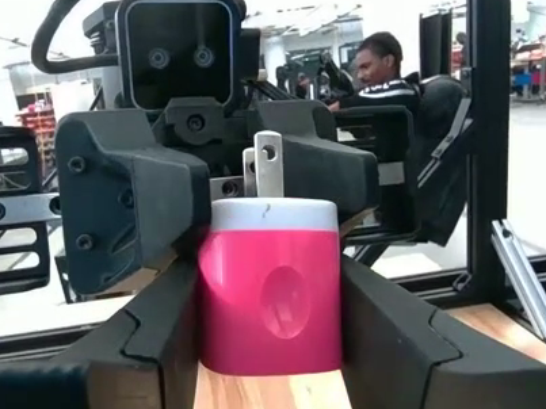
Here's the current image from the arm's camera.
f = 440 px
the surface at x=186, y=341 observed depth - 7.8 cm
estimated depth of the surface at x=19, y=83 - 412.3 cm
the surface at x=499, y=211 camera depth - 57.0 cm
